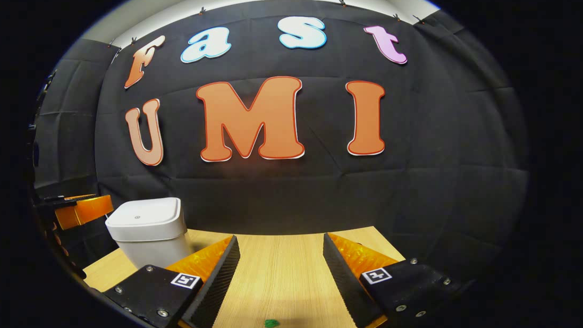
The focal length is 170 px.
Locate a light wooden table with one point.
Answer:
(284,271)

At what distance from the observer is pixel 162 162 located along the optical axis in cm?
57.2

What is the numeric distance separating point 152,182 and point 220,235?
0.414m

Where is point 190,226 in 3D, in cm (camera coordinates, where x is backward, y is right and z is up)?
(-63.4, -44.7, -32.5)

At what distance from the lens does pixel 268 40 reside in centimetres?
48.5

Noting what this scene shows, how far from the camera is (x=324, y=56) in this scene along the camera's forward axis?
517mm

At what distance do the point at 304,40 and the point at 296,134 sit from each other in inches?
16.78

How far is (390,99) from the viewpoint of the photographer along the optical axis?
1.894ft

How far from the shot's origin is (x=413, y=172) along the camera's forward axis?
2.203 feet

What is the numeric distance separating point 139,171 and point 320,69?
0.913 metres

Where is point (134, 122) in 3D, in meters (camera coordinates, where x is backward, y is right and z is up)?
(-0.494, -0.677, 0.212)

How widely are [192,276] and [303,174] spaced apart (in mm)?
573

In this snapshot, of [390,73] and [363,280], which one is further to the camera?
[390,73]

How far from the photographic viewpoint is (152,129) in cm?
52.3

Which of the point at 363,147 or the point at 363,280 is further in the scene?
the point at 363,147

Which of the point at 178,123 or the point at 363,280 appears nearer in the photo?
the point at 363,280

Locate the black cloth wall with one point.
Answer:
(438, 181)

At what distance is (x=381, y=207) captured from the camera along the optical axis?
0.703 m

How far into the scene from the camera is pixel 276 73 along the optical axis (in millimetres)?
525
